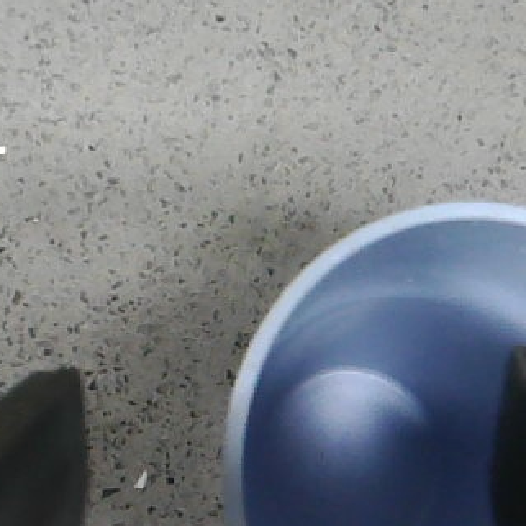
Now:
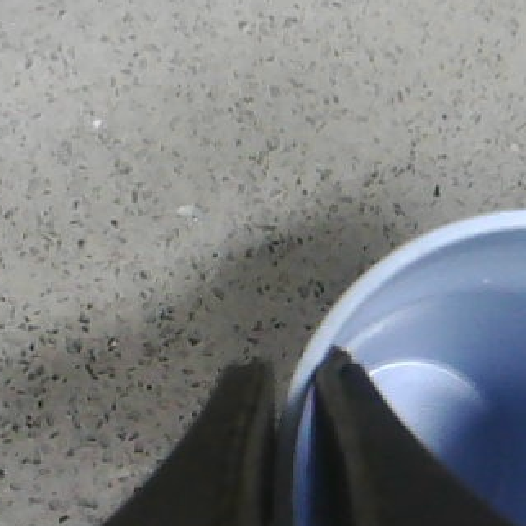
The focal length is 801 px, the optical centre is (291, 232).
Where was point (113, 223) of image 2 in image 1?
out of view
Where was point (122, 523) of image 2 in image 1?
on the gripper
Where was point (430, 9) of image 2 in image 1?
out of view
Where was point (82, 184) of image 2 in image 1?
out of view
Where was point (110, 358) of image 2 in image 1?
out of view
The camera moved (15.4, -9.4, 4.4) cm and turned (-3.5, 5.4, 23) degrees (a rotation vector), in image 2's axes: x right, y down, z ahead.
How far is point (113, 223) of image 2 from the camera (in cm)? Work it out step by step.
In image 1: out of view, so can't triangulate
Estimated depth ≈ 22.3 cm
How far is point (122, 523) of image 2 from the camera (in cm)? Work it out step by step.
In image 1: it moves with the camera, so can't triangulate
Estimated depth ≈ 7.6 cm
